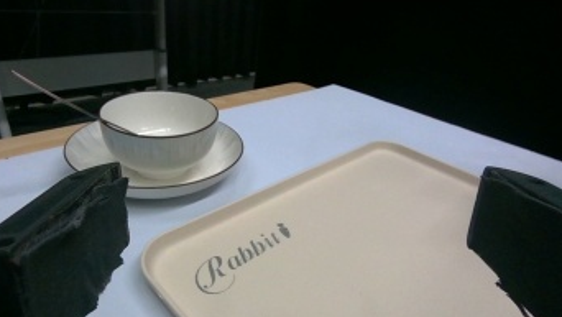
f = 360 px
What's the camera's distance to the surface at (48,2)?
A. 0.67 m
B. 1.60 m
C. 1.04 m
D. 0.43 m

B.

What's the camera's distance to the surface at (66,119)?
A. 0.88 m
B. 1.88 m
C. 0.20 m
D. 0.41 m

B.

What's the camera's distance to the surface at (253,27)?
A. 4.64 m
B. 2.79 m

B.

What's the camera's distance to the surface at (202,61)?
A. 2.58 m
B. 1.30 m

A.

What's the camera's distance to the surface at (56,110)?
A. 0.95 m
B. 1.94 m

B.

What's the camera's distance to the surface at (28,174)?
A. 1.46 m
B. 0.35 m
C. 0.56 m
D. 0.90 m

B.

How much distance separates the camera from the surface at (403,265)?
A. 0.30 m
B. 0.15 m

A.

Estimate how far the surface at (56,110) lies from the surface at (48,2) in the physical scene.
A. 0.89 m
B. 0.59 m

B.

